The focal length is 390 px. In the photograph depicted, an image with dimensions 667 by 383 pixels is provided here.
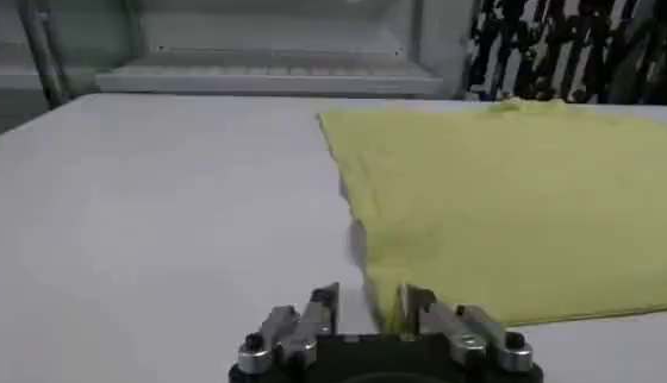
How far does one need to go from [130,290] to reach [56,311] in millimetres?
32

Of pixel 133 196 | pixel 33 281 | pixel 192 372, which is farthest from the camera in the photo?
pixel 133 196

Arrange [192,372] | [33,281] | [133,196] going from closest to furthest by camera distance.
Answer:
[192,372], [33,281], [133,196]

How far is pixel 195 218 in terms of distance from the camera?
26.8 centimetres

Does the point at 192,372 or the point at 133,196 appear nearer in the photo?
the point at 192,372

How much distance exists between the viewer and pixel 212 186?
1.006 feet

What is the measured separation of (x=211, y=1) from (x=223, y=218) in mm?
1044

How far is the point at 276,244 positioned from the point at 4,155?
27.4 centimetres

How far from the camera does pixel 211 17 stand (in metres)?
1.130

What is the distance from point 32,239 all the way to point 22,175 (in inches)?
4.01

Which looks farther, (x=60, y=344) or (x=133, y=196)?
(x=133, y=196)

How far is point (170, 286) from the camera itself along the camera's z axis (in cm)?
21.0

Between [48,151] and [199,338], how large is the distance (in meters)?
0.279

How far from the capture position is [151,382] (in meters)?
0.161

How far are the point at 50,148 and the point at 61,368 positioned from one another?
0.883 ft

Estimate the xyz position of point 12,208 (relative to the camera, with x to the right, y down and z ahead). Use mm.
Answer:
(-217, 12, 273)

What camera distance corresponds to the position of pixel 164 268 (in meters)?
0.222

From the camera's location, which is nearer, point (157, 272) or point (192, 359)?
point (192, 359)

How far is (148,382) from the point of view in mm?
161

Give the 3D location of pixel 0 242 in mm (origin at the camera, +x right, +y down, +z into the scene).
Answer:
(-198, 30, 240)

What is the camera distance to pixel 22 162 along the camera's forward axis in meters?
0.335

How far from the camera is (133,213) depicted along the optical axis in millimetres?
270

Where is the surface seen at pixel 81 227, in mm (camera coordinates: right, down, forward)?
(-161, 23, 255)
